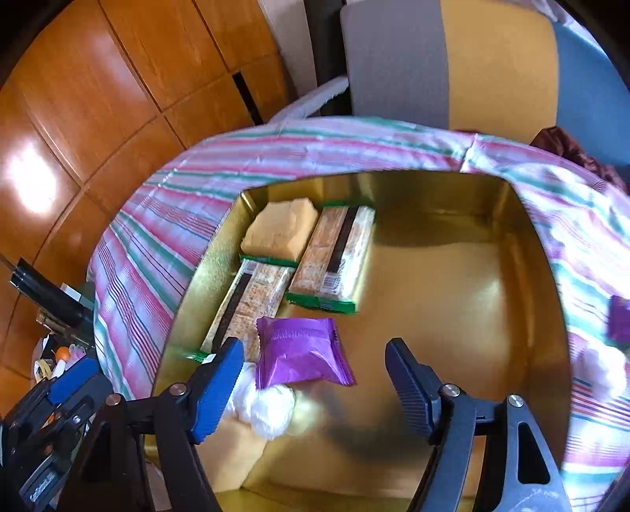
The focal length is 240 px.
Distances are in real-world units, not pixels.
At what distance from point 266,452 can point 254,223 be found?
0.208 metres

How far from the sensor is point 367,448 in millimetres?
132

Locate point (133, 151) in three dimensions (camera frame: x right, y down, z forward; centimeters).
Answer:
(-63.6, -43.6, 59.3)

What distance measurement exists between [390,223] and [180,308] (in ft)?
0.672

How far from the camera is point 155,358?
22.1cm

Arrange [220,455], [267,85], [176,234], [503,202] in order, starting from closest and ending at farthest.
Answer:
[220,455] → [503,202] → [176,234] → [267,85]

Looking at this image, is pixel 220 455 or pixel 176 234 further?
pixel 176 234

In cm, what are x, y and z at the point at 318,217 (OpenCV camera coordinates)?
(0.5, -5.6, 23.2)

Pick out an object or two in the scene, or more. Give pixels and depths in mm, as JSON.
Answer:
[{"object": "yellow block", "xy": [280, 230], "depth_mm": 213}, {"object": "gold tin", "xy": [453, 276], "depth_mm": 178}, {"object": "purple packet", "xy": [301, 353], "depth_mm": 146}, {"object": "white wad", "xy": [268, 406], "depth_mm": 133}]

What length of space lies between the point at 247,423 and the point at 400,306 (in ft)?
0.463

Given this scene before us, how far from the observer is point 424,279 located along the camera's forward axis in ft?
0.609

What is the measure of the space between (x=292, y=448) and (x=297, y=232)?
178 millimetres

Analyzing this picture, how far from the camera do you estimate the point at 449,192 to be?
0.188 metres

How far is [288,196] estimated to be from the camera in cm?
23.9

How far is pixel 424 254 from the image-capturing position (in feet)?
0.647

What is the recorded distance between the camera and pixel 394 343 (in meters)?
0.103

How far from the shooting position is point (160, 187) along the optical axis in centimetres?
51.6

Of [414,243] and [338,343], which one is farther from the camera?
[414,243]
